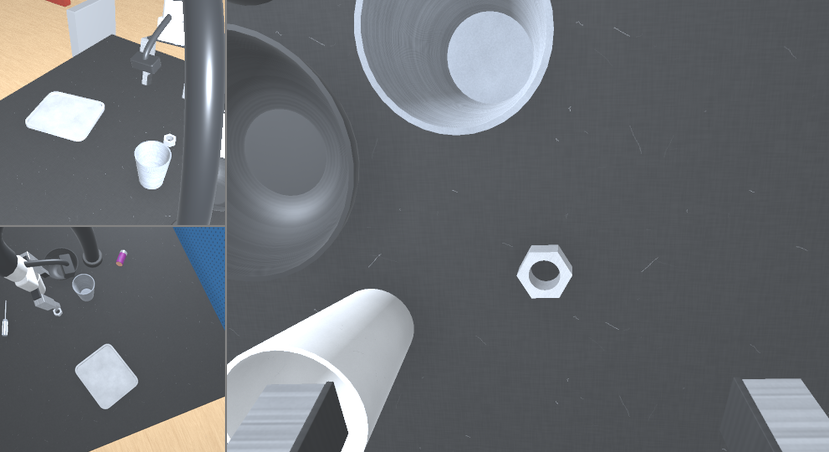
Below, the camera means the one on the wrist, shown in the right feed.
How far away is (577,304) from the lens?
0.317 metres

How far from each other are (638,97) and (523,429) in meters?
0.257

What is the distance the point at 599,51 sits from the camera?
27.6cm

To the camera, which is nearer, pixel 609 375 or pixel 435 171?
pixel 435 171

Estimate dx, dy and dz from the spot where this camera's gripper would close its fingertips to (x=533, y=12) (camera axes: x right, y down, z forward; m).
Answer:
(0.001, -0.149, 0.107)

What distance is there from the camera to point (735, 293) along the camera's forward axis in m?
0.304

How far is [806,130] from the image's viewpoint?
27.6 cm

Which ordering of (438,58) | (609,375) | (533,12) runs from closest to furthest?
(533,12), (438,58), (609,375)

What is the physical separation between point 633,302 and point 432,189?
16.0 cm

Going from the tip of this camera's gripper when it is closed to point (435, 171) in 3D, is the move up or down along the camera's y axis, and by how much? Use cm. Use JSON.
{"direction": "up", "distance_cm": 8.2}

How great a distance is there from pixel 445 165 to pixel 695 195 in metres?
0.166

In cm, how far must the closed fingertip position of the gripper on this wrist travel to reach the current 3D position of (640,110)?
21.9

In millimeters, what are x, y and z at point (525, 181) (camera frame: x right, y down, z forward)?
(-1, -30, 299)

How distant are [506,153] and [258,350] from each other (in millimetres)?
179

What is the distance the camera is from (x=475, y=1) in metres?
0.256

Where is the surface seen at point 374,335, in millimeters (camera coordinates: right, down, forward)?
(-93, 66, 270)

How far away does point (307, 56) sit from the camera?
29.3 cm

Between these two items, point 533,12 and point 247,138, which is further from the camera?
point 247,138

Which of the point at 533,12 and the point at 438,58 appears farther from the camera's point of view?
the point at 438,58

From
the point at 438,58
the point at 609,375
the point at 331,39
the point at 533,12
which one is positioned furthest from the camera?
the point at 609,375

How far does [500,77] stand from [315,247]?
0.519ft

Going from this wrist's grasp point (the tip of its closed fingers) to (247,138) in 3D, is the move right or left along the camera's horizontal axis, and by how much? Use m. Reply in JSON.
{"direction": "left", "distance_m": 0.193}

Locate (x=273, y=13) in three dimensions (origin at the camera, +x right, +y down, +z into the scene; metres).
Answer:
(-0.163, -0.136, 0.288)

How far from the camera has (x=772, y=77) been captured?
0.270 m

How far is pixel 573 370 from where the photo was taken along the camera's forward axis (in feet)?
1.081

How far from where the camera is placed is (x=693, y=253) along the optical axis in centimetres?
30.0

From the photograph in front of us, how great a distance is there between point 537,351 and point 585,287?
0.061 m
